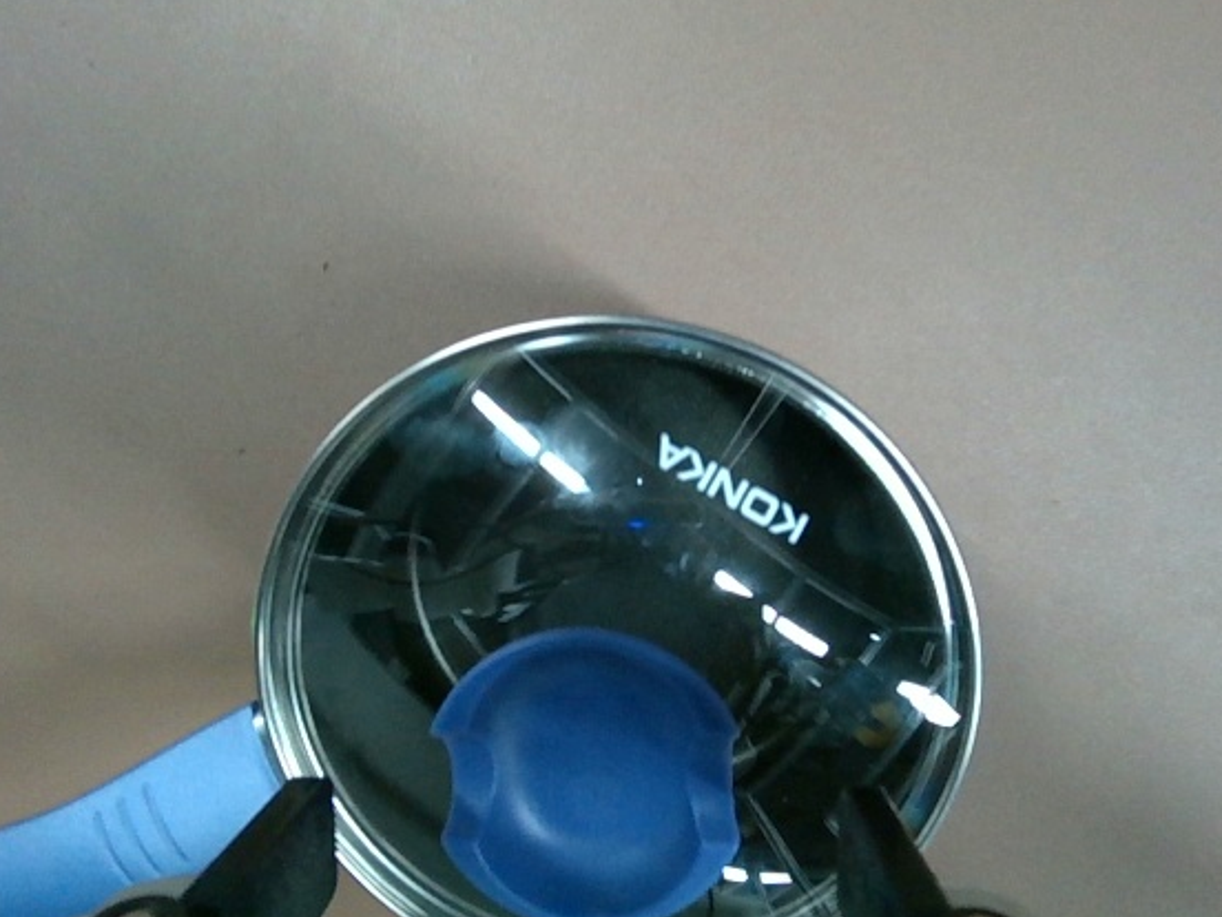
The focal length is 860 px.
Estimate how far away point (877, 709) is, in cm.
20.6
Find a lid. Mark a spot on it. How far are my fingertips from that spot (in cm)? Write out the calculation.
Where the fingertips would meet: at (588, 834), depth ~ 16.4 cm
Lid: at (651, 483), depth ~ 20.5 cm
Ahead = object depth - fingertip depth = 20.5 - 16.4 = 4.1 cm
Right of the fingertips ~ 1.3 cm
Down from the fingertips ~ -6.8 cm
Straight-line distance = sqrt(ahead**2 + right**2 + down**2) = sqrt(4.1**2 + 1.3**2 + (-6.8)**2) = 8.0 cm
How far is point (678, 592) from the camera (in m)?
0.210
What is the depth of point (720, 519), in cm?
20.5
